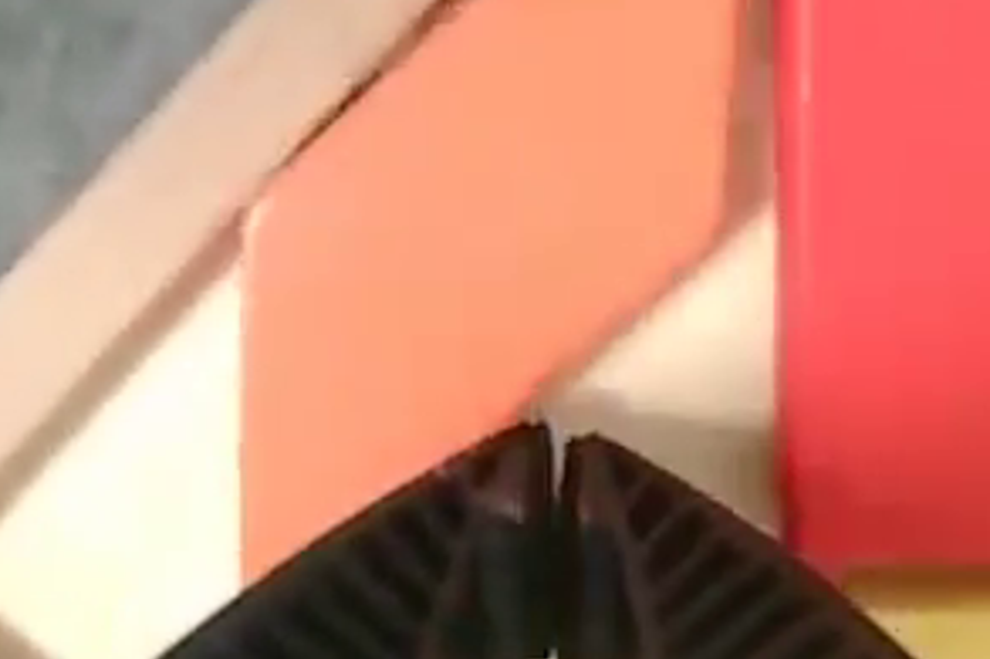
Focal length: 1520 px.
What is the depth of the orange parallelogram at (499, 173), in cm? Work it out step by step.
Physical span ≈ 2.8 cm
Edges: (390, 64), (639, 313)
Span in the image = √((639 − 390)² + (313 − 64)²) = 352 px
Distance = focal length × physical span ÷ span in the image = 1520 × 2.8 ÷ 352 = 12.1 cm
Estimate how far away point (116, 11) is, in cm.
11.9
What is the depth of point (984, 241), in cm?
11.6
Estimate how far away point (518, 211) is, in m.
0.121
